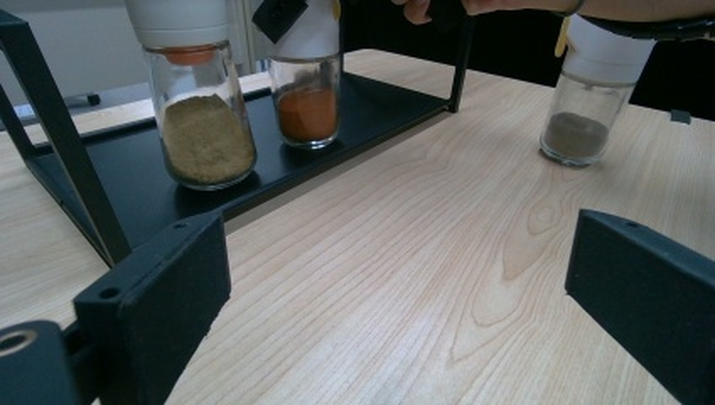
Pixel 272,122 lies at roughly 40 centimeters from the camera.
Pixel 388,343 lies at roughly 19 centimeters from the camera.
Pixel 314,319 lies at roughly 20 centimeters from the camera.
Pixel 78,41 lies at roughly 124 centimeters from the camera.
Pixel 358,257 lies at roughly 24 centimeters from the camera.
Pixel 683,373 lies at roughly 7 centimeters from the camera.
